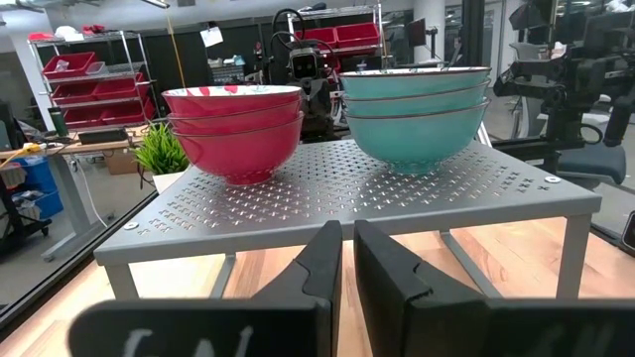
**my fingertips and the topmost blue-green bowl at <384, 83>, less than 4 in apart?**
no

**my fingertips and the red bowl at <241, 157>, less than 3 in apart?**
no

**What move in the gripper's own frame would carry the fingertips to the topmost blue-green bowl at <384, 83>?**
1.3 in right / 1.7 in up / 5.3 in forward

